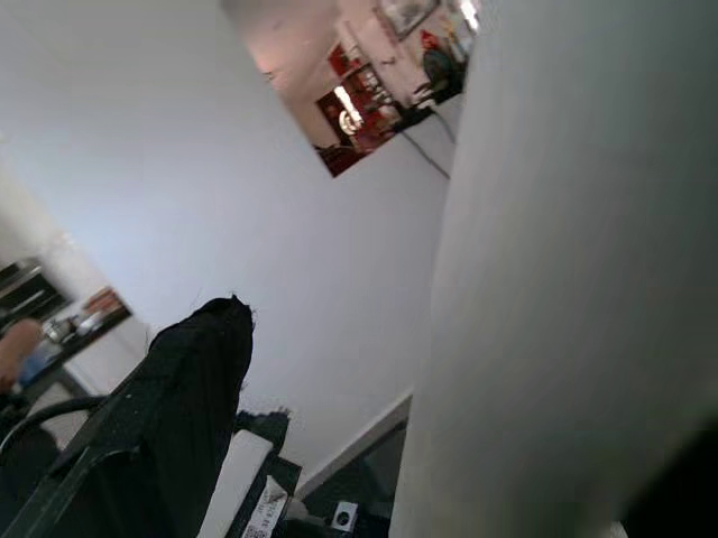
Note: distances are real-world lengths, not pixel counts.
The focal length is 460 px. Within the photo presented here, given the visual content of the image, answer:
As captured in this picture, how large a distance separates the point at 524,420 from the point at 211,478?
2.10 inches

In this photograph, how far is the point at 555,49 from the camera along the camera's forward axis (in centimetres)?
5.0

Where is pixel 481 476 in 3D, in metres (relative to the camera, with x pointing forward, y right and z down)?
(0.064, 0.017, 0.030)

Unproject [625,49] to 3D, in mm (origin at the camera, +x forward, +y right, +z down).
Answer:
(47, 28, -22)

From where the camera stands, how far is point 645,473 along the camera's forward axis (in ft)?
0.183

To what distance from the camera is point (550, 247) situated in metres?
0.046

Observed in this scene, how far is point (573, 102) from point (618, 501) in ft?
0.166

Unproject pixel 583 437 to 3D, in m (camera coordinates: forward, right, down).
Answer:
(0.053, 0.026, 0.021)

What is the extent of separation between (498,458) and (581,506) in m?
0.012

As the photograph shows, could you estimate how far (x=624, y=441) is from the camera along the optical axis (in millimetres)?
54

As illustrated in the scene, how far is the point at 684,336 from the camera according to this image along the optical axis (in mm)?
43

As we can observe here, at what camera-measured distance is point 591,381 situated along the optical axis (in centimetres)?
4.7

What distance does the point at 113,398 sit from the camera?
0.224ft

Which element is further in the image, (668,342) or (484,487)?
(484,487)

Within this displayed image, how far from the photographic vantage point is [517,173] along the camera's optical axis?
0.056 m

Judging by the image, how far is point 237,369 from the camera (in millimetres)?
91

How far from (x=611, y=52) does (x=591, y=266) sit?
0.023 m

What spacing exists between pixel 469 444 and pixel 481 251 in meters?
0.029

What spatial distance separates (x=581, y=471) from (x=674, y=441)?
0.45 inches

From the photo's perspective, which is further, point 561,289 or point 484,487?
point 484,487
